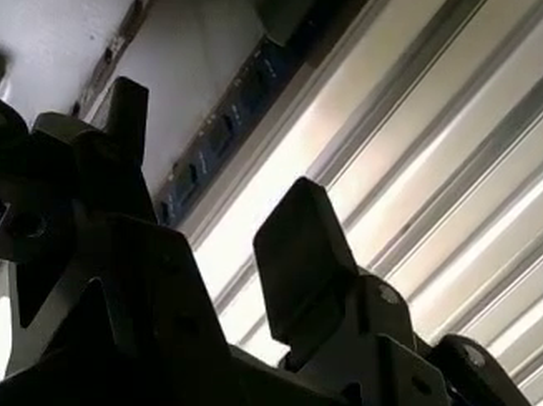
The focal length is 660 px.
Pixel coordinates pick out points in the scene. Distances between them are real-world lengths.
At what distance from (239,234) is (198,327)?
0.13 metres

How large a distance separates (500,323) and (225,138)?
13.8 cm

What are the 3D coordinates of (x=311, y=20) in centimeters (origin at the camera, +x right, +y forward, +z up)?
(0.9, 15.4, 4.3)

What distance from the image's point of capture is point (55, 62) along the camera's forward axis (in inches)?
6.73

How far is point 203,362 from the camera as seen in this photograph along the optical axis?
0.08 metres

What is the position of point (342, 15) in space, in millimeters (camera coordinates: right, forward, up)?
(16, 153, 43)

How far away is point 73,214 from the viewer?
0.349ft

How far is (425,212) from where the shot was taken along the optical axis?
22.0 centimetres

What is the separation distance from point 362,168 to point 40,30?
10.4cm

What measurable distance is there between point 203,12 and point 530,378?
0.19 m

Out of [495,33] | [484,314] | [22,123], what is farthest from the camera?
[484,314]

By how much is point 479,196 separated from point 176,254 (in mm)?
149

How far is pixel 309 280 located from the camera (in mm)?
134

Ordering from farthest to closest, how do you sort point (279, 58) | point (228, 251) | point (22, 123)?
point (228, 251)
point (279, 58)
point (22, 123)

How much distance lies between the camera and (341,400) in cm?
9.4

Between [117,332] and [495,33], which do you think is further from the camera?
[495,33]

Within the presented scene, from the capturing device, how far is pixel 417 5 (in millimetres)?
183

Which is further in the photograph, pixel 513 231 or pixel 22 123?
pixel 513 231

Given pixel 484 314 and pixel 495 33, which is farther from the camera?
pixel 484 314

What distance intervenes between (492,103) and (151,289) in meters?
0.15

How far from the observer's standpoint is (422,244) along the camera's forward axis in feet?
0.74

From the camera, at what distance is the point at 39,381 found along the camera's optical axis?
0.07 metres

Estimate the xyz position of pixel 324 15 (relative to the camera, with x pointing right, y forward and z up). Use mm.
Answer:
(12, 153, 43)
